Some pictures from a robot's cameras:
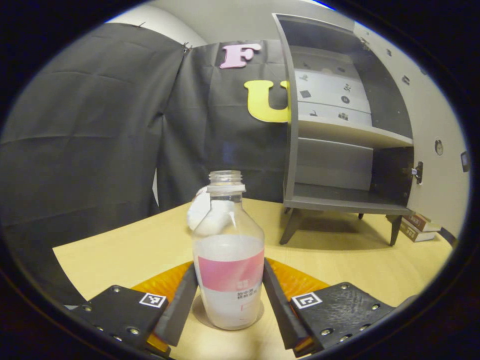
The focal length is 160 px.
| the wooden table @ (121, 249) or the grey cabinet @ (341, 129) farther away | the grey cabinet |
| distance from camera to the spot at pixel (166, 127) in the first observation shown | 90.8cm |
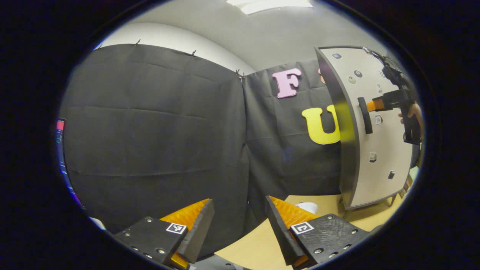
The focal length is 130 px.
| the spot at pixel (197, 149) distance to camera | 75.1cm |
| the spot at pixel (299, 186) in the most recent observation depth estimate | 82.8cm |
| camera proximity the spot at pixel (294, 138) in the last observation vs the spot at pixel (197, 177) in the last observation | the spot at pixel (197, 177) in the last observation |
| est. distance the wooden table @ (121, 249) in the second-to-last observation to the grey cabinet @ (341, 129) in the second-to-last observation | 62.0cm |
